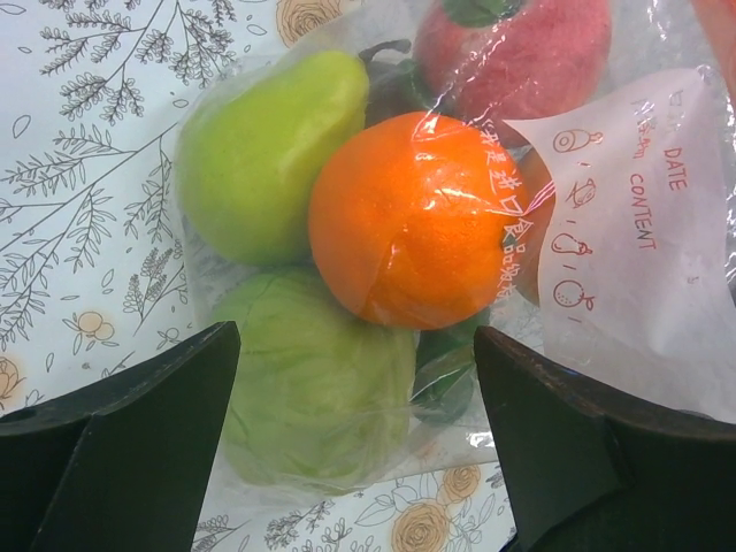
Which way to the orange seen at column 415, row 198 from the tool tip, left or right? Right.
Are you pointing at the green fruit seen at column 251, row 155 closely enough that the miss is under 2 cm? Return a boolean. False
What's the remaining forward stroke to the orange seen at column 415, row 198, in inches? Approximately 0.7 in.
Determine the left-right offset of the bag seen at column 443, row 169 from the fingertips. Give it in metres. 0.025 m right.
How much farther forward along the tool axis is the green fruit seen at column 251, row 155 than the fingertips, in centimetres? Approximately 5.6 cm.
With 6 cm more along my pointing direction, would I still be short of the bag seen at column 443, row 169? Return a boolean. False
